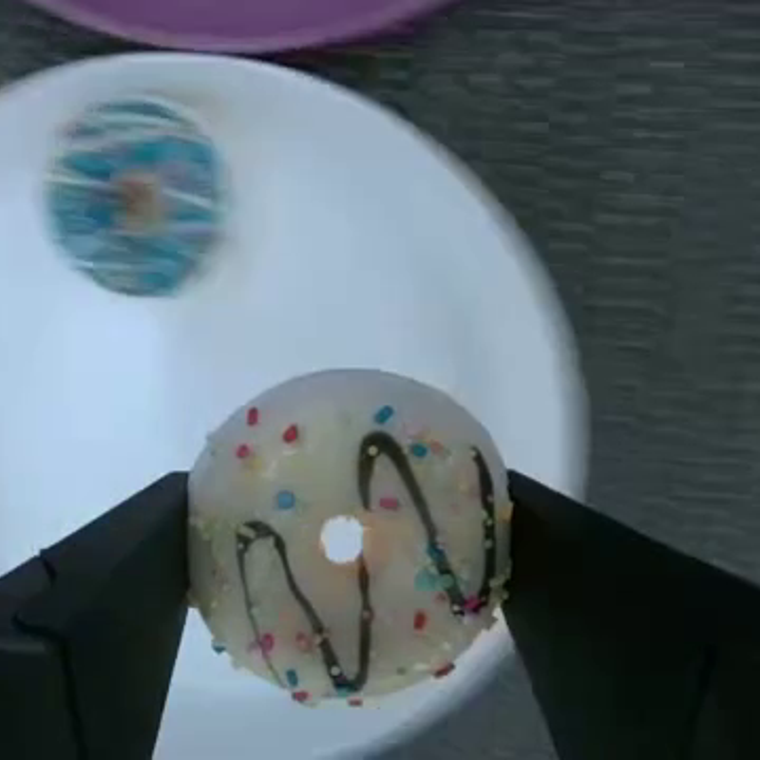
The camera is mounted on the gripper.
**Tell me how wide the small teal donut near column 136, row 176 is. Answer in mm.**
roughly 41 millimetres

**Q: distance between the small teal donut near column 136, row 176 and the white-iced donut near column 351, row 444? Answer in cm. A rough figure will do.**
Somewhere around 10 centimetres.

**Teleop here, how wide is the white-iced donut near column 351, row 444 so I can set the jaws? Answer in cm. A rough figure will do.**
I'd estimate 4 centimetres.

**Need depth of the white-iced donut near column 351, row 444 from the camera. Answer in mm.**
It's roughly 92 millimetres from the lens.

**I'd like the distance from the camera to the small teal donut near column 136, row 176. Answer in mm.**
Roughly 159 millimetres.

